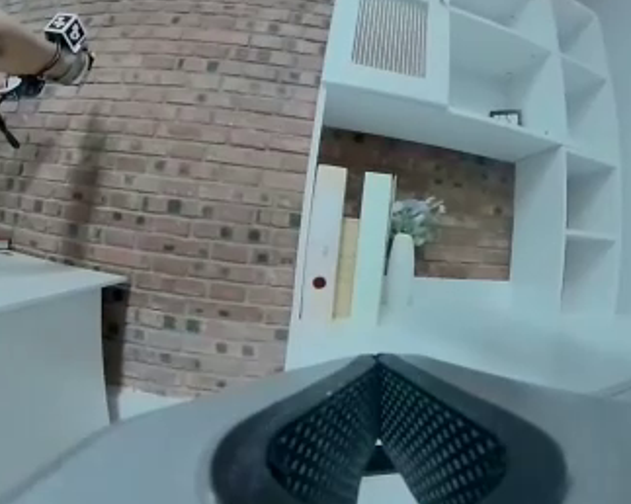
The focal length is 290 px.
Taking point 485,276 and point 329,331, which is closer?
point 329,331

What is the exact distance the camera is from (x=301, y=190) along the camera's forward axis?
2.953 feet

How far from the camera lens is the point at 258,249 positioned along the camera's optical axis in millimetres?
904

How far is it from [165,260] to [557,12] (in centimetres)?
168.1

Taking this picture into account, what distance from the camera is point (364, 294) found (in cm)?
60.1

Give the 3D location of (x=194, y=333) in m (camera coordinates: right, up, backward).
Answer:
(-0.380, -0.256, -0.911)

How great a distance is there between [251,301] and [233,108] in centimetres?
61.0

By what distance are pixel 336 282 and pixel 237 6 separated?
101.9cm

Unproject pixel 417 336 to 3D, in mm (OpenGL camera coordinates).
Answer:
(196, -173, -556)

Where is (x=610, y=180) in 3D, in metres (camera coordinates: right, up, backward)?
(0.986, 0.218, -0.678)

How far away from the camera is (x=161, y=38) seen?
84.5 cm

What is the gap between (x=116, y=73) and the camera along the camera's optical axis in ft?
2.776

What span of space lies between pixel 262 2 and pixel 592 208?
1.413 m

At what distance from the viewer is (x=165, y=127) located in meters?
0.869

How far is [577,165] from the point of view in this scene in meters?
0.709

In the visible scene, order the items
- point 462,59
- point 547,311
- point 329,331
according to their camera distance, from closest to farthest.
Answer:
point 329,331 < point 547,311 < point 462,59

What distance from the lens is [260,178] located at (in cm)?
89.3

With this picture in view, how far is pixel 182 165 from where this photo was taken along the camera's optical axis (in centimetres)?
88.0

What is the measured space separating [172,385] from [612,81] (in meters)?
2.261

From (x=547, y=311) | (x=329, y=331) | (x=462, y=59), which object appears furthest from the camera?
(x=462, y=59)

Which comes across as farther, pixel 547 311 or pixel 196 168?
pixel 196 168

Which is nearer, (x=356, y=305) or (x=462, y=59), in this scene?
(x=356, y=305)

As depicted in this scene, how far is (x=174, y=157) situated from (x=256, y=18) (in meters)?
0.563
